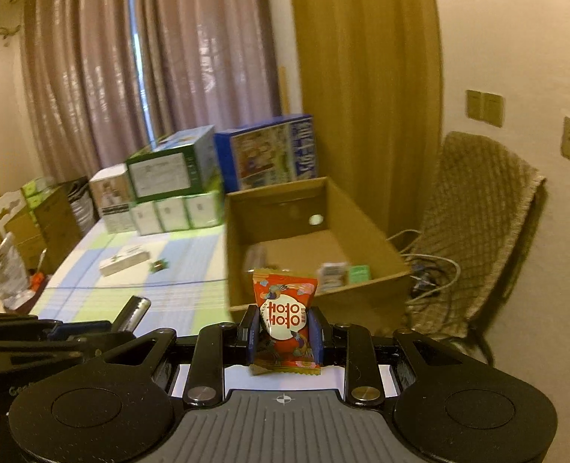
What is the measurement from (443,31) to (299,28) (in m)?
0.500

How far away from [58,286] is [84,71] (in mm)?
1535

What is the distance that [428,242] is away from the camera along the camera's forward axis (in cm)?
91.7

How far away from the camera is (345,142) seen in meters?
0.868

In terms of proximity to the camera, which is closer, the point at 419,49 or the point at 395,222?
the point at 419,49

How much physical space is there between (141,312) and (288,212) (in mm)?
445

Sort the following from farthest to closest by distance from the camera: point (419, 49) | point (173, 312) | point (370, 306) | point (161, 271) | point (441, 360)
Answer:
point (419, 49) > point (161, 271) > point (173, 312) > point (370, 306) > point (441, 360)

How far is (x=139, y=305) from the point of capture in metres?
0.188

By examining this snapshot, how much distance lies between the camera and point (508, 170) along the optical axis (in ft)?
1.688

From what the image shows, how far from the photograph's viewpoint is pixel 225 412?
0.049 metres

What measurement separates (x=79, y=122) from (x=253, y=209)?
1644 millimetres

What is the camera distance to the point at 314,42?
27.60 inches

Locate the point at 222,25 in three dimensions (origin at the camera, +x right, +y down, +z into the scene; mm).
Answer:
(-359, -1211, 1283)

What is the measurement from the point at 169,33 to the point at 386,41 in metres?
1.265

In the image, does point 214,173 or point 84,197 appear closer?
point 214,173

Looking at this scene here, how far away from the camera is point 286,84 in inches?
42.41

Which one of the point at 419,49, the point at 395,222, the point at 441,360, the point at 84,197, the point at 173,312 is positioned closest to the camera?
the point at 441,360

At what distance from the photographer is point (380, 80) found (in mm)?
770

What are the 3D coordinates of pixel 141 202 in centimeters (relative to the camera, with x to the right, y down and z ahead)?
(-38.3, -8.2, 68.0)

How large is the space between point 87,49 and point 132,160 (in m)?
1.429

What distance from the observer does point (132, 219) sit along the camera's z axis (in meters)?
0.736

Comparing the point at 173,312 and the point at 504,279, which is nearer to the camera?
the point at 173,312

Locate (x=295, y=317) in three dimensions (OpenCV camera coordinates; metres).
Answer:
(0.005, 0.044, 0.138)
